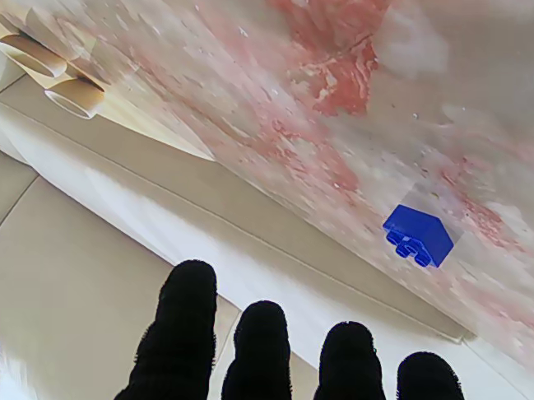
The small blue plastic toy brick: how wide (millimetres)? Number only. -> 30
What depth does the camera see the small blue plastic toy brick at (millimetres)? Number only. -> 270
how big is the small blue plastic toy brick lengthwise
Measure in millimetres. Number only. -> 42
